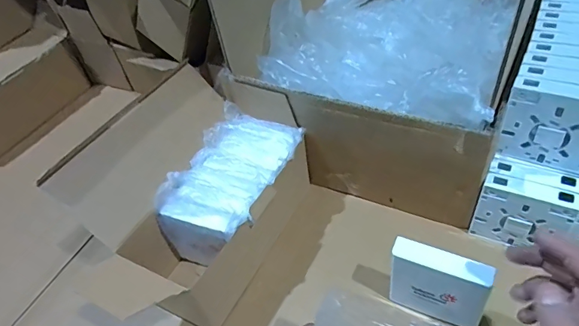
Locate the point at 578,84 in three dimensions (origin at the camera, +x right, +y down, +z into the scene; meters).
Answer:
(0.257, -0.070, 0.363)

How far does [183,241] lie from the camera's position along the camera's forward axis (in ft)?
1.469

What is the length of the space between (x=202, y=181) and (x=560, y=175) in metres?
0.359

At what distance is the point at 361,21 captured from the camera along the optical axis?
0.490 m

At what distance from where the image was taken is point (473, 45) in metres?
0.479

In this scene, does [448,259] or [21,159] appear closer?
[448,259]

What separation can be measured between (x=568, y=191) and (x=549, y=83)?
0.350 feet

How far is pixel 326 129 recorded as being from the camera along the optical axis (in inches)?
18.24

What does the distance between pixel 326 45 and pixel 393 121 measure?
13.9cm

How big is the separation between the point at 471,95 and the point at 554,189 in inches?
5.23

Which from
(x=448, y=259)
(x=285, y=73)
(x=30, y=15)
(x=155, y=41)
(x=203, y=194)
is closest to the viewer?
(x=448, y=259)

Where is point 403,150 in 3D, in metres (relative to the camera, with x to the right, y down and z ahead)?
(0.120, -0.014, 0.436)

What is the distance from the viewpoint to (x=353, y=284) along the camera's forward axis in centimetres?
44.8

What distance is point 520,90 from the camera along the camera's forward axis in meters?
0.375

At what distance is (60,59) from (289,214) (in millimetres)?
501

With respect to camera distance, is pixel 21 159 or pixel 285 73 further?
pixel 21 159

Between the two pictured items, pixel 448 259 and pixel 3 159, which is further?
pixel 3 159

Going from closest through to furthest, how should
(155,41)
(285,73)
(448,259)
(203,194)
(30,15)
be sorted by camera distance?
(448,259) < (203,194) < (285,73) < (155,41) < (30,15)

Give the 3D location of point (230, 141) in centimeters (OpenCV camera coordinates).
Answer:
(-6.7, -2.5, 48.2)

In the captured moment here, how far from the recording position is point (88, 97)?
2.489 ft

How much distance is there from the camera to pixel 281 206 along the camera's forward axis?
1.679ft

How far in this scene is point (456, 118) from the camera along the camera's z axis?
0.378 meters

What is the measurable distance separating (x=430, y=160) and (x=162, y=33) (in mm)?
422
